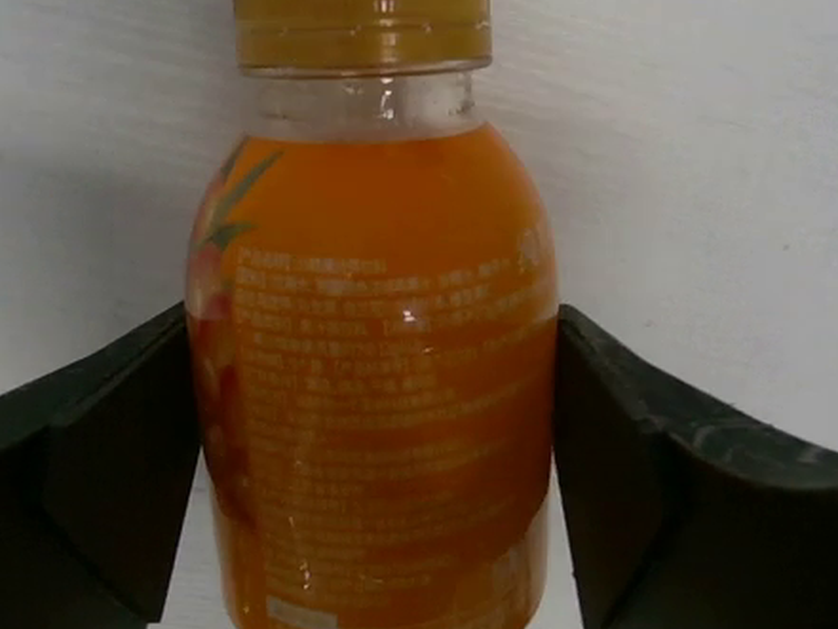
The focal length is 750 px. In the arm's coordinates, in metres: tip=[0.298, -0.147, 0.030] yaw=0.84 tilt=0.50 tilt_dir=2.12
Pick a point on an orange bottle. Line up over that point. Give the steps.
Orange bottle: pixel (371, 401)
Spot straight below the gripper: (377, 319)
Offset right in the picture ≈ -0.005 m
Offset up in the picture ≈ 0.012 m (measured in the arm's xy plane; from this camera angle, the point appears below the landing spot)
Picture right, in the arm's axes = (cos(yaw), sin(yaw)) = (cos(0.84), sin(0.84)) = (0.667, 0.745)
Picture up, in the arm's axes = (-sin(yaw), cos(yaw)) = (-0.745, 0.667)
Move = offset right · picture right + offset up · picture up = -0.005 · (0.667, 0.745) + 0.012 · (-0.745, 0.667) = (-0.012, 0.004) m
New position = tip + move = (0.298, -0.147) + (-0.012, 0.004) = (0.286, -0.143) m
Distance to move = √((-0.012)² + 0.004²) = 0.013 m
Lined up to begin with (within 0.02 m)? 0.013 < 0.02, so yes
